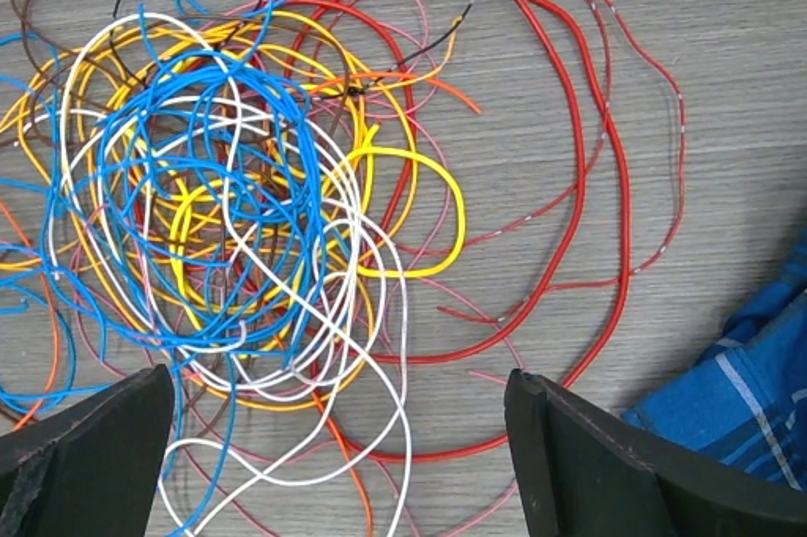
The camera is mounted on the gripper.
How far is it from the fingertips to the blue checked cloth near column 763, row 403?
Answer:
18.0 cm from the fingertips.
